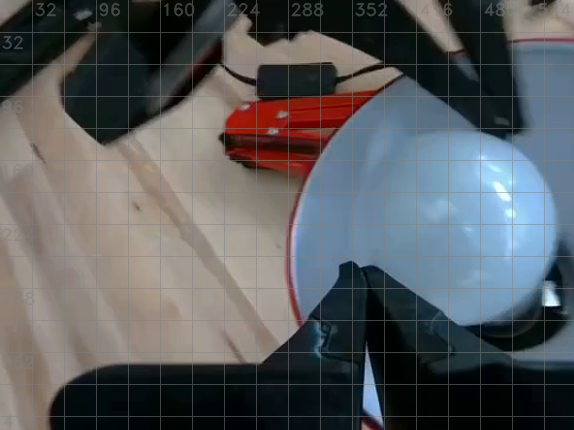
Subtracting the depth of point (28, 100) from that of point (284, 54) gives -8.4 cm.
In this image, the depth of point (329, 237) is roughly 14.1 cm.
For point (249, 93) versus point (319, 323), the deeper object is point (249, 93).
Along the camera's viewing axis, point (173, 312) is 26.3 cm out.
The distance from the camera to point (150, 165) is 31.1 cm.
